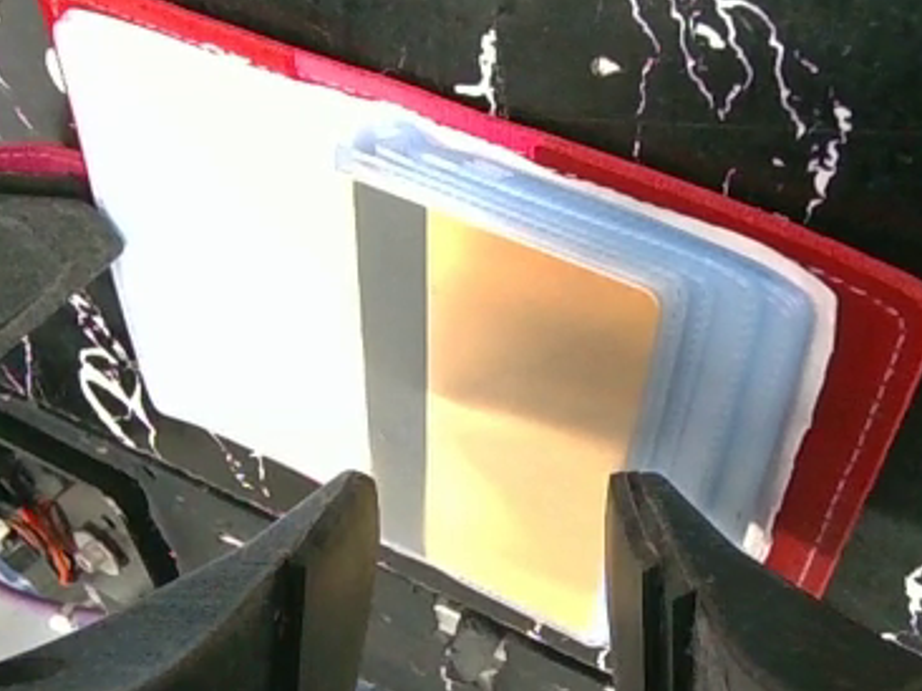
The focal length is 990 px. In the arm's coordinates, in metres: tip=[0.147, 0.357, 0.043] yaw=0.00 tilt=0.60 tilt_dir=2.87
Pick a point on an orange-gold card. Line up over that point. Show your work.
Orange-gold card: at (522, 394)
Spot straight below the gripper: (559, 412)
Gap right in the image ≈ -0.007 m
Gap up in the image ≈ 0.000 m
Image right, in the arm's axes = (cos(yaw), sin(yaw)) = (cos(0.00), sin(0.00)) = (1.000, 0.000)
Image up, in the arm's axes = (-sin(yaw), cos(yaw)) = (0.000, 1.000)
Move = gap right × image right + gap up × image up = -0.007 × (1.000, 0.000) + 0.000 × (0.000, 1.000) = (-0.007, 0.000) m
New position = tip + move = (0.147, 0.357) + (-0.007, 0.000) = (0.140, 0.357) m
Distance to move = √((-0.007)² + 0.000²) = 0.007 m
Lined up before the move (within 0.02 m)? 0.007 < 0.02, so yes
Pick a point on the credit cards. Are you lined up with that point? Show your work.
Credit cards: at (744, 356)
Spot straight below the gripper: (559, 412)
Gap right in the image ≈ 0.028 m
Gap up in the image ≈ 0.024 m
Image right, in the arm's axes = (cos(yaw), sin(yaw)) = (cos(0.00), sin(0.00)) = (1.000, 0.000)
Image up, in the arm's axes = (-sin(yaw), cos(yaw)) = (0.000, 1.000)
Move = gap right × image right + gap up × image up = 0.028 × (1.000, 0.000) + 0.024 × (0.000, 1.000) = (0.028, 0.024) m
New position = tip + move = (0.147, 0.357) + (0.028, 0.024) = (0.175, 0.381) m
Distance to move = √(0.028² + 0.024²) = 0.037 m
Lined up (within 0.02 m)? 0.037 ≥ 0.02, so no
